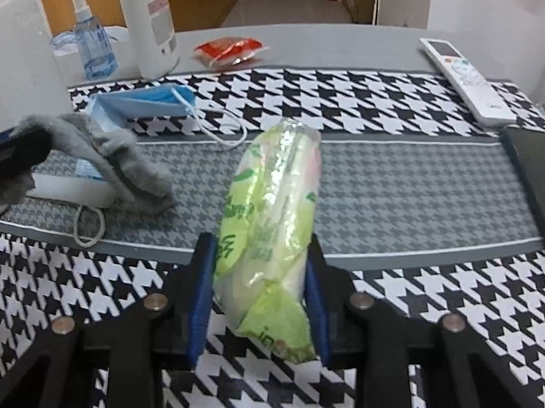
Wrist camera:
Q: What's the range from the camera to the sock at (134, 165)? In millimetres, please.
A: Roughly 167 millimetres from the viewpoint.
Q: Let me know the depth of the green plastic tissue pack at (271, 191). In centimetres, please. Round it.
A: The depth is 11 centimetres.
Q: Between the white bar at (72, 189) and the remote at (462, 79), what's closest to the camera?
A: The white bar is nearer the lens.
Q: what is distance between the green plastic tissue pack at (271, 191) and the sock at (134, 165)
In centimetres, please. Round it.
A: I get 9 centimetres.
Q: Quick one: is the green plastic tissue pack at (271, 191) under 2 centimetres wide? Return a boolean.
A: False
